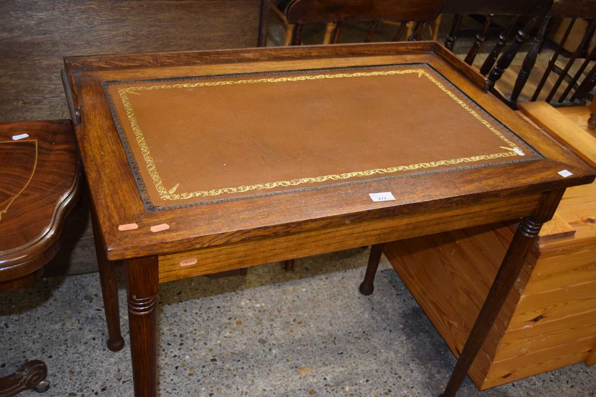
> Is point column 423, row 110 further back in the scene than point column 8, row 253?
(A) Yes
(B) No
A
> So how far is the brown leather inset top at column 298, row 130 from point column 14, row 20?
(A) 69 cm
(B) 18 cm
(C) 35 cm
A
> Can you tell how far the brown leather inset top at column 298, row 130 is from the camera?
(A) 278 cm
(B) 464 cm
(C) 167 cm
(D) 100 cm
C
